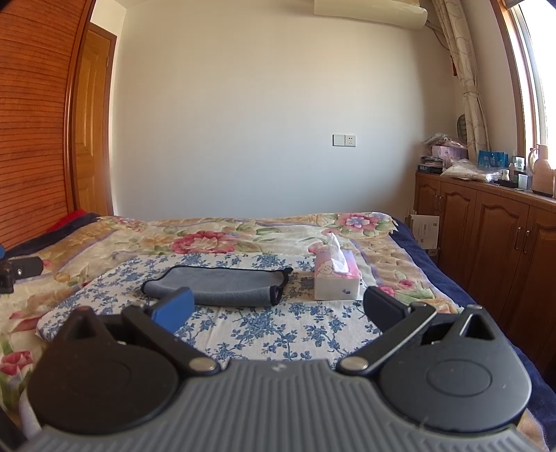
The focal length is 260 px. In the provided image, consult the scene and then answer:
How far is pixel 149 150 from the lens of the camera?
5.854ft

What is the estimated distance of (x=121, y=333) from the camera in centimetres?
7.5

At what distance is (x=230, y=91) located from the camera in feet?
5.41

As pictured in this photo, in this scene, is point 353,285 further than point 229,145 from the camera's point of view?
No

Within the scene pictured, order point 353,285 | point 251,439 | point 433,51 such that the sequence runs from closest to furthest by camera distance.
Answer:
1. point 251,439
2. point 353,285
3. point 433,51

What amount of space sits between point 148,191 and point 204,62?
1.10 m

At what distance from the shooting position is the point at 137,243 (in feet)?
2.92

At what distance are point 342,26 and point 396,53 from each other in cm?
46.3

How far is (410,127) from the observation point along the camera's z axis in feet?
5.40

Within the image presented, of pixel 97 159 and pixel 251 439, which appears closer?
pixel 251 439

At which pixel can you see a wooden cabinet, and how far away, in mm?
(487, 236), 941 mm

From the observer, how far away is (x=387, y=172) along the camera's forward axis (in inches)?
68.96

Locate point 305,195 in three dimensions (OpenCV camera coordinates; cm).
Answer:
(18.7, -23.0, 183.4)

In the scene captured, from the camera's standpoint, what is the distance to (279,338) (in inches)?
14.91

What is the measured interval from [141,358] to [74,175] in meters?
1.29

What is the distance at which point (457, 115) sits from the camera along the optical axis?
1.57 meters

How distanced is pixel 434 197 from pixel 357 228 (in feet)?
2.85

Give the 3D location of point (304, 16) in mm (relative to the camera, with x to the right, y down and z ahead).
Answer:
(190, -1602, 1453)
